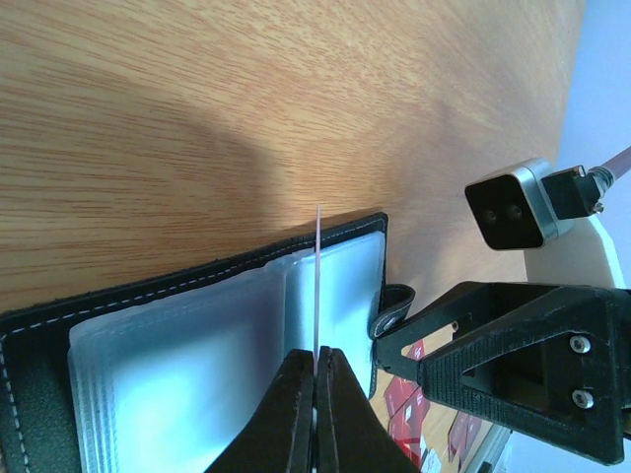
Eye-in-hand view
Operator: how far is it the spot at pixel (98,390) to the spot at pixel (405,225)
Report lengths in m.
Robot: 0.170
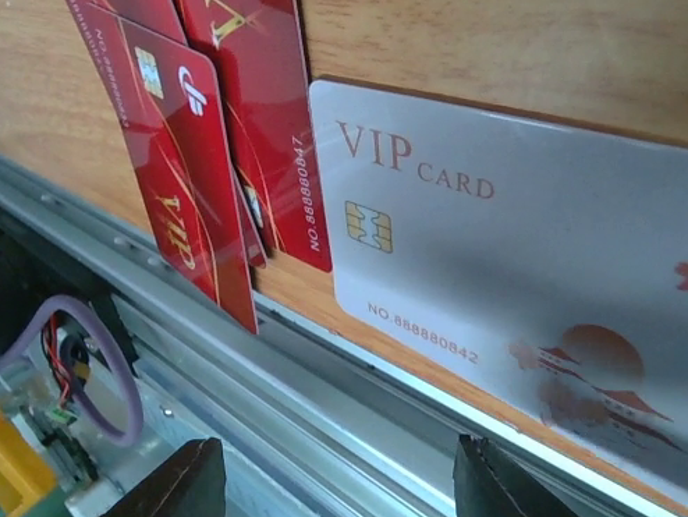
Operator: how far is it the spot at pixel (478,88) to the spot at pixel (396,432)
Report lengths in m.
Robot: 0.105
